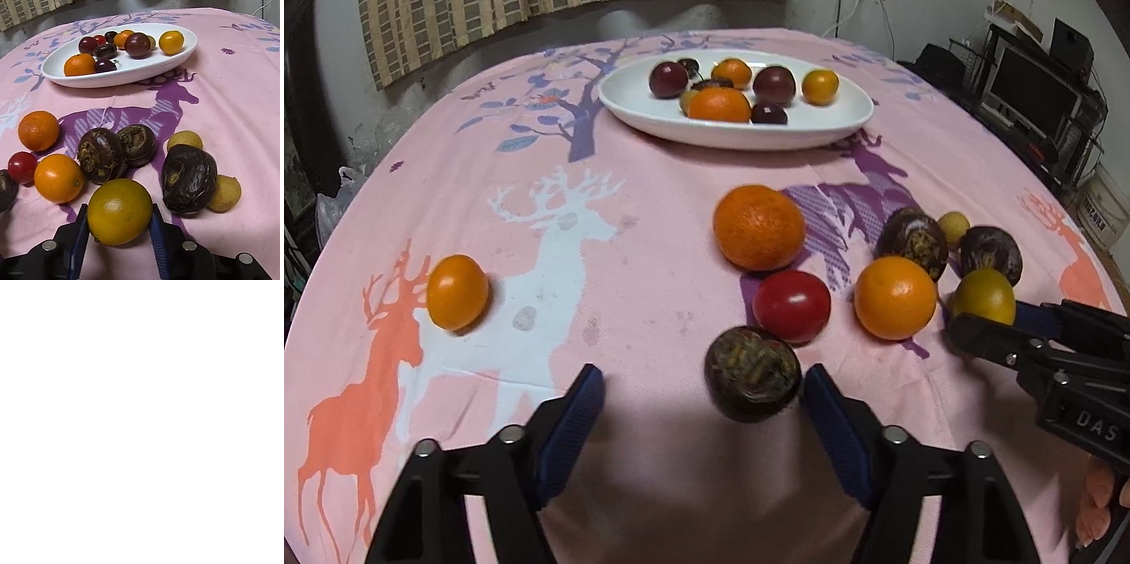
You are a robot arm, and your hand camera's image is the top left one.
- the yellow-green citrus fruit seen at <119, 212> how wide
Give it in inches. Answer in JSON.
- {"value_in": 1.5}
